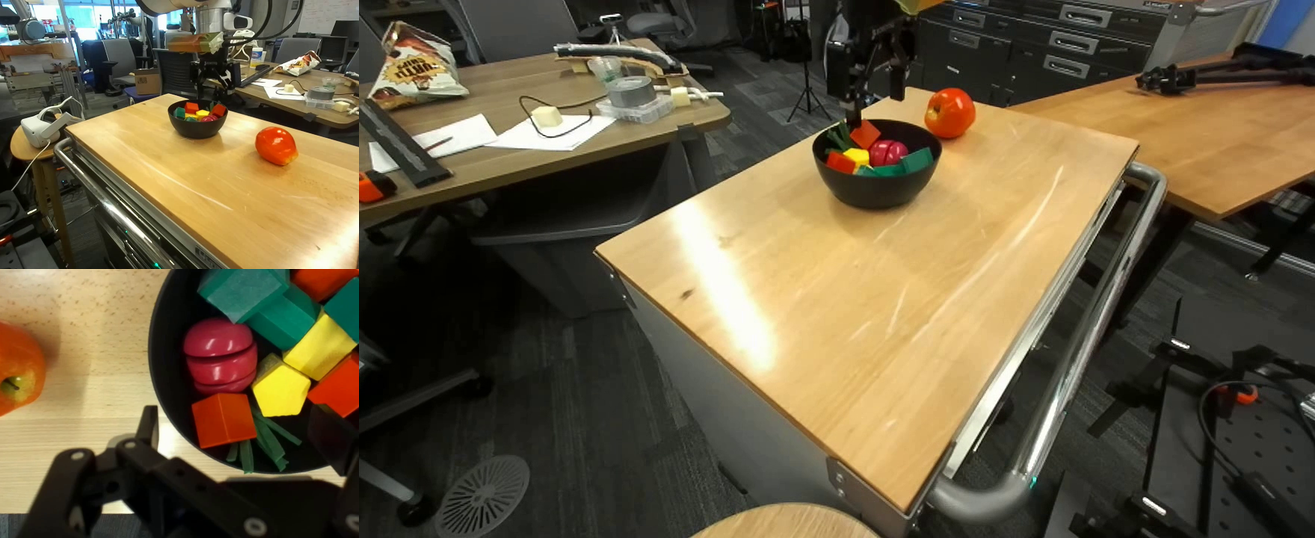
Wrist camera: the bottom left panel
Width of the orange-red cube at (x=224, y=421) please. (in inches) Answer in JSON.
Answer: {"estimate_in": 1.6}
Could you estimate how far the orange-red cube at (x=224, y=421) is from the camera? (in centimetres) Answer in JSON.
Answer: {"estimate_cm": 18.9}
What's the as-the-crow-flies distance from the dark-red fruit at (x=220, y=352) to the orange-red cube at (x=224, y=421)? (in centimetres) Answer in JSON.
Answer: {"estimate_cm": 4.7}
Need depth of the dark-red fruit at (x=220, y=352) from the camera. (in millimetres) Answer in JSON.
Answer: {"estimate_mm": 183}
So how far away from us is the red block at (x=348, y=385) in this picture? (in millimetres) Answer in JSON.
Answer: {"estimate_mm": 190}
